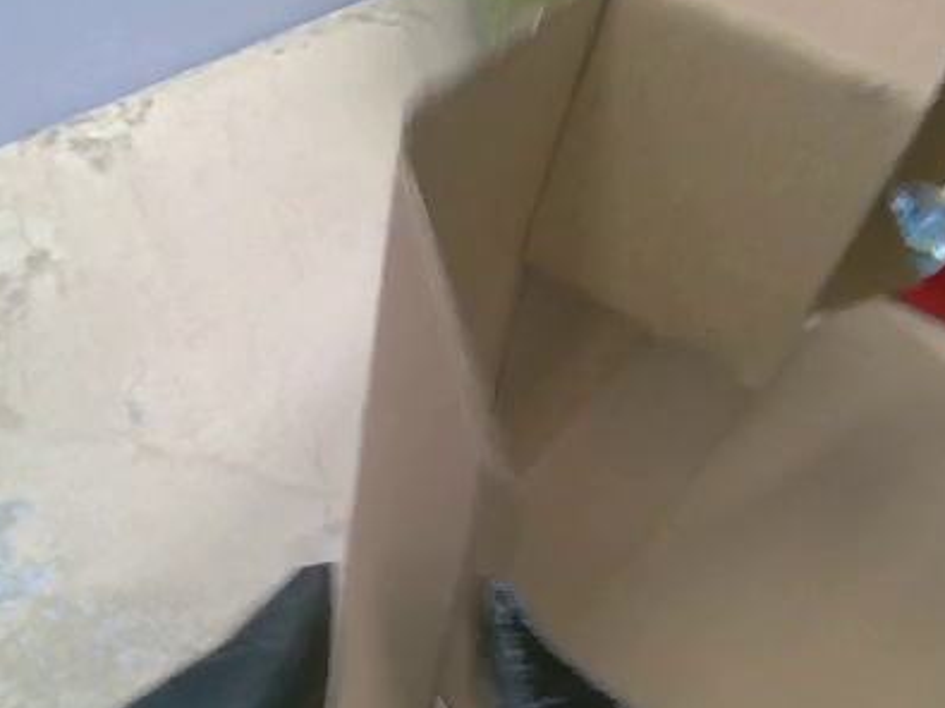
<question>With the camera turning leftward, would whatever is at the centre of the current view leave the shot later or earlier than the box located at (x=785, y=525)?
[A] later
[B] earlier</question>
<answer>A</answer>
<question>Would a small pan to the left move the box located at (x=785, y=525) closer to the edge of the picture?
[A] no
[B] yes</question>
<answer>B</answer>
